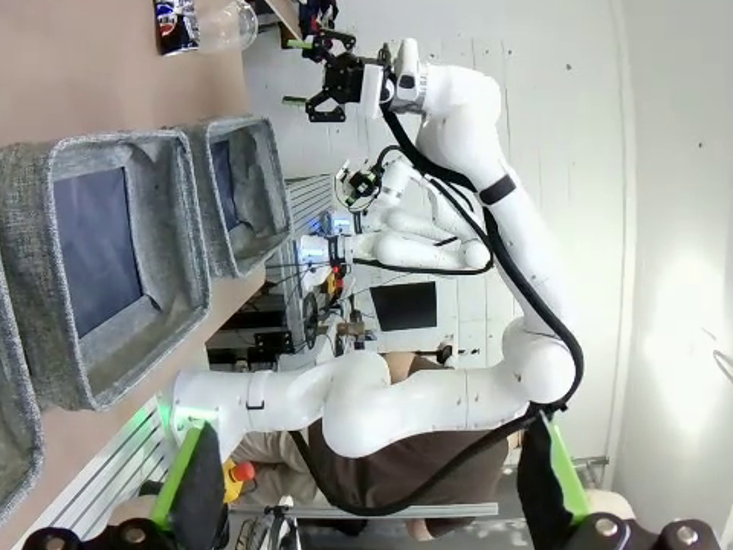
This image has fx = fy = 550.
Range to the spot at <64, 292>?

362 mm

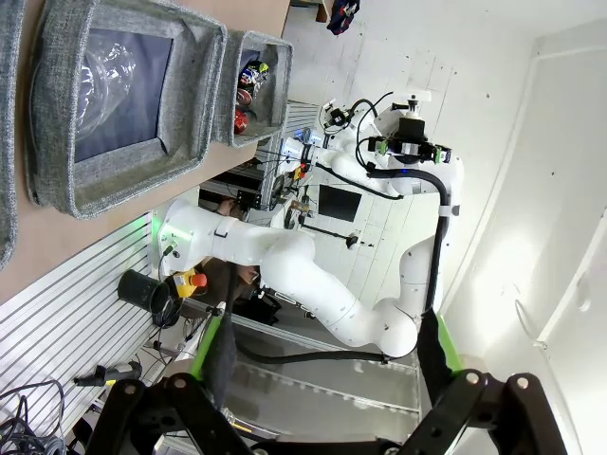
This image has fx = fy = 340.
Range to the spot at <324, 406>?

2859 mm

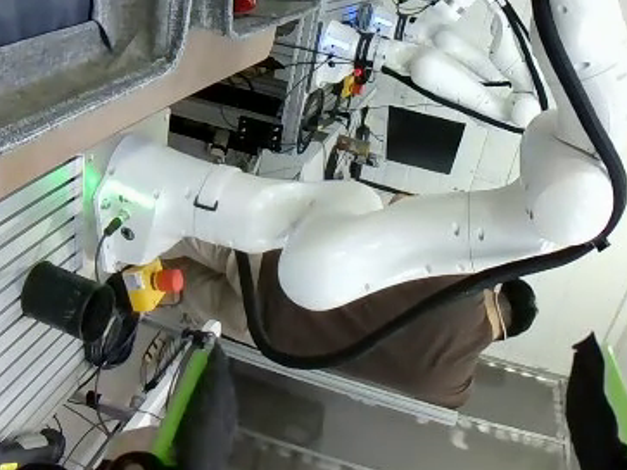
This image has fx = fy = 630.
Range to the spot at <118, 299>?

974 mm

